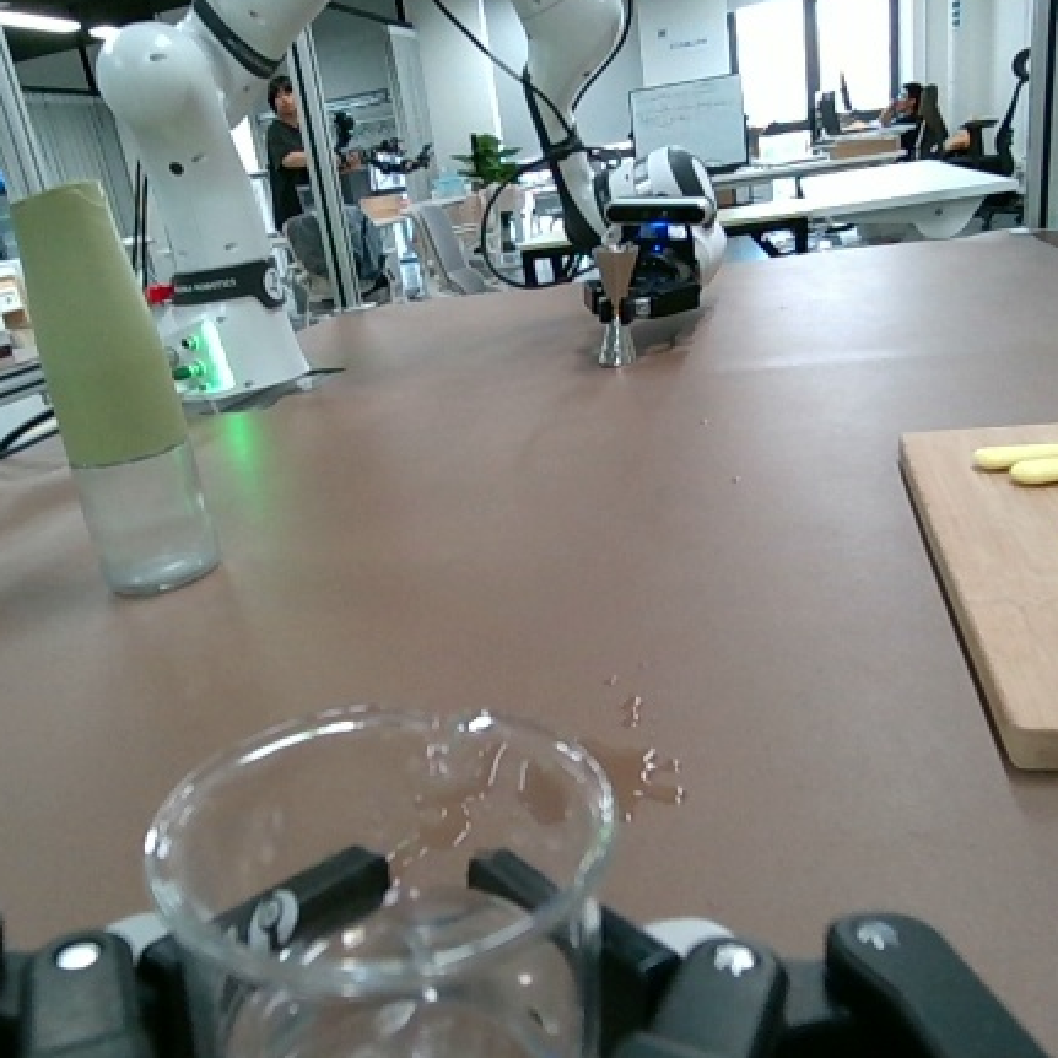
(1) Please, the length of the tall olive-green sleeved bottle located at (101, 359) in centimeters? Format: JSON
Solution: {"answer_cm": 22.9}
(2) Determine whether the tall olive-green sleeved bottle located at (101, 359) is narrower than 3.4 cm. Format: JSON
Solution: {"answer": false}
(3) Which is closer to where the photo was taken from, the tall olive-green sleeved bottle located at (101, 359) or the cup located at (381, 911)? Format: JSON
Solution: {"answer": "cup"}
